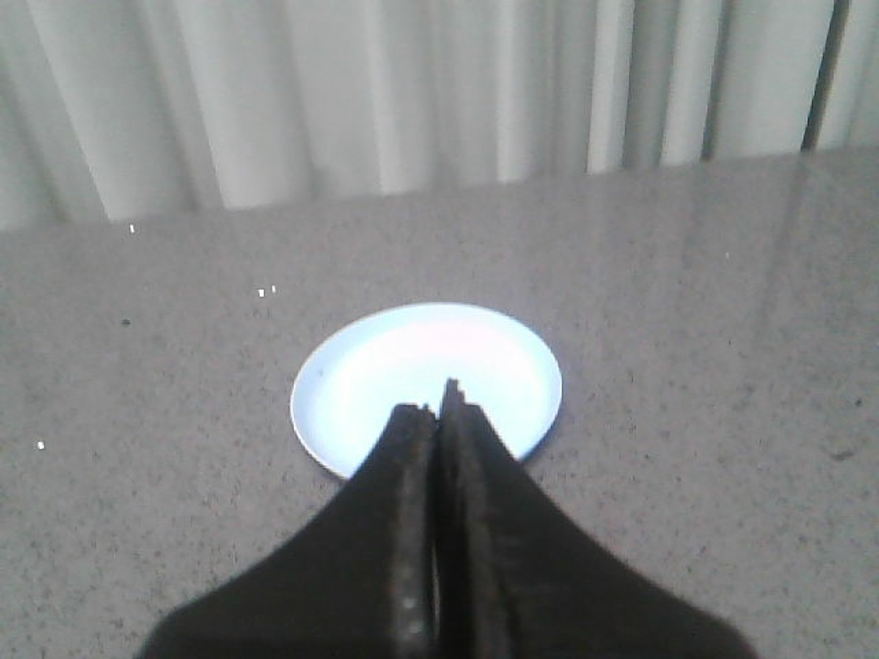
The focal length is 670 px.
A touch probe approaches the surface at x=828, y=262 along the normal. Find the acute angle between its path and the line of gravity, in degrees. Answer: 0
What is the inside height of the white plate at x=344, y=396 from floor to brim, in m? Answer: 0.017
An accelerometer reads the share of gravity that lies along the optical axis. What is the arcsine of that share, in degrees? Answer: 37
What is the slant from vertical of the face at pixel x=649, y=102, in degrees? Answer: 0
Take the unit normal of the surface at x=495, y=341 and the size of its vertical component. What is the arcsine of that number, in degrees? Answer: 53
